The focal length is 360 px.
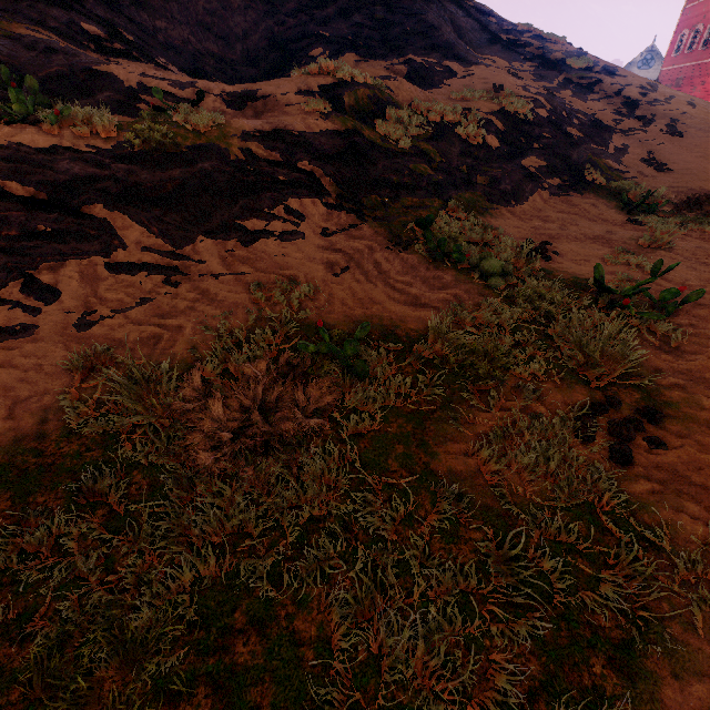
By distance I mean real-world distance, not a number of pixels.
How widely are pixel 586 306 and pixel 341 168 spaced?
13.9 ft

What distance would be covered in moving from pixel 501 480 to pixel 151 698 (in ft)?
6.51

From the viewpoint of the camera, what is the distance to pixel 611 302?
3986 mm

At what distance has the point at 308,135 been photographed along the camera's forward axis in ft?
19.4

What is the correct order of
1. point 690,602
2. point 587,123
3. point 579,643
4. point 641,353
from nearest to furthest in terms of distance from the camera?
1. point 579,643
2. point 690,602
3. point 641,353
4. point 587,123

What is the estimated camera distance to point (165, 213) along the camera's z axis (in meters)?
4.19

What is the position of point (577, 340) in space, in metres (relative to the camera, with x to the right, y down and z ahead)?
(2.08, -0.14, 3.32)

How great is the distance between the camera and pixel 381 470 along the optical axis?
7.55ft

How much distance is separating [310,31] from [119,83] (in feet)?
25.3

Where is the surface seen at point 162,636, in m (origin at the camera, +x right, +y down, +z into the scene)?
(-0.84, 1.23, 1.55)

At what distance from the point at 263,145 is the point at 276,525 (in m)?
5.43

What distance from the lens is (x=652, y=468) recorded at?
7.68ft

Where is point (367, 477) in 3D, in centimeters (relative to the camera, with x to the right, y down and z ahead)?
(8, 79, 227)

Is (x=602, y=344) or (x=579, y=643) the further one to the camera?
(x=602, y=344)

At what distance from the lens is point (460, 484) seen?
2230 mm

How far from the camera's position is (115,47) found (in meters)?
7.18

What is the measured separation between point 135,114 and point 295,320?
5454mm

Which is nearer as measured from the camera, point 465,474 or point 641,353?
point 465,474

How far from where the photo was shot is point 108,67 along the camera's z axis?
6.32m

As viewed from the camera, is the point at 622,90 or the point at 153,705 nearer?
the point at 153,705

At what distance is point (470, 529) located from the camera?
2000mm

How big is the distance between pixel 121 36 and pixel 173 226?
22.4 feet

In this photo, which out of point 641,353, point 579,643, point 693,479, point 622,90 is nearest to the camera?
point 579,643
